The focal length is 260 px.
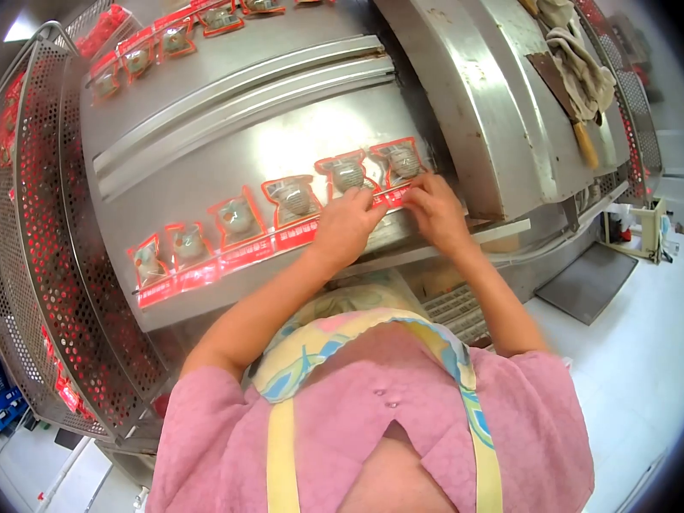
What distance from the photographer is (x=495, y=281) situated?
31.9 centimetres

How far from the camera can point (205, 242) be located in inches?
15.73

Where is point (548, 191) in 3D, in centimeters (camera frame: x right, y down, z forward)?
(32.1, -9.5, 30.4)

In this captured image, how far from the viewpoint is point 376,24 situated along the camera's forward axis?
0.37 meters

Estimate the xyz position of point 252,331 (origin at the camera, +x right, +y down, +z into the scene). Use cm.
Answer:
(-10.1, 8.7, 28.2)

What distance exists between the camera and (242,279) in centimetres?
47.2

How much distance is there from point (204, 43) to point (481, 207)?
0.59m

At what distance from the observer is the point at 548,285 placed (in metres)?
1.49

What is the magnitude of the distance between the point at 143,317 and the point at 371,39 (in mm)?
708

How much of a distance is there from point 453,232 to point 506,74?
0.26m

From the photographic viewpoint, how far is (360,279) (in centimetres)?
55.4

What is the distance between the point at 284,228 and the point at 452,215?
254 millimetres

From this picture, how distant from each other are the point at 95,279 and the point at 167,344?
1.045 ft

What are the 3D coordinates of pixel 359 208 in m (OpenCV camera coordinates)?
(0.023, -0.062, 0.341)

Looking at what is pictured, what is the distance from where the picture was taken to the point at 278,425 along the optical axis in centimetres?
16.1

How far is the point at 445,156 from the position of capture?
1.431 ft

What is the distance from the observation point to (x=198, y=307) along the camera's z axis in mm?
459
